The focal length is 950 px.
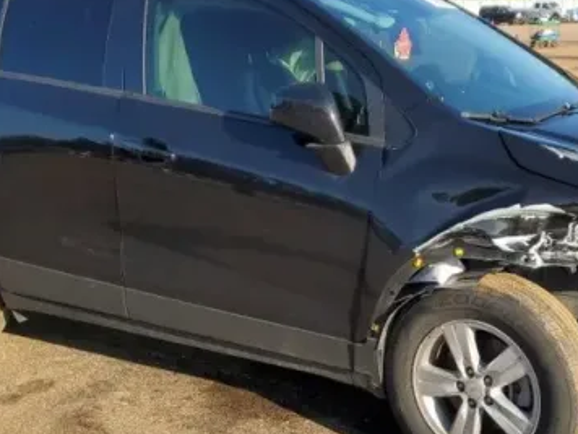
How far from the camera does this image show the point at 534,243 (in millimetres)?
3252

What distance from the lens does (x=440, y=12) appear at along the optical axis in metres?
4.46

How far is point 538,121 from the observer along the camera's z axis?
3.64m

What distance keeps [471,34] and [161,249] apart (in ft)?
5.68

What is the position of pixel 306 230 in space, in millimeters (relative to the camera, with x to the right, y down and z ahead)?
(66, 49, 3582)

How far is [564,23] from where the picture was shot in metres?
64.5

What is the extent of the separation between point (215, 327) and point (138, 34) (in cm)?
128

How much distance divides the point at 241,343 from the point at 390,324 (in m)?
0.71

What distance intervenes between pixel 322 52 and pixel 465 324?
1.19 meters

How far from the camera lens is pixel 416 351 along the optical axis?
3.41 m

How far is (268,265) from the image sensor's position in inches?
146

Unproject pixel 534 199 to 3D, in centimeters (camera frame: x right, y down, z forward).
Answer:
(84, -6, 317)

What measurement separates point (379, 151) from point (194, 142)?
2.61 feet

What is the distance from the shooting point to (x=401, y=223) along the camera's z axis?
337cm

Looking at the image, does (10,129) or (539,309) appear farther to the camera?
(10,129)

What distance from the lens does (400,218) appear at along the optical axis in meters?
3.37

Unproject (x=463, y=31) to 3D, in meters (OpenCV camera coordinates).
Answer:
(0.81, -0.87, 4.36)

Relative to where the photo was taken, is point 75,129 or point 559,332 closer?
point 559,332

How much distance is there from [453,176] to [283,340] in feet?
3.22

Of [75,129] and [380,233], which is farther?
[75,129]

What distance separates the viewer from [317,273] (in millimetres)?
3594
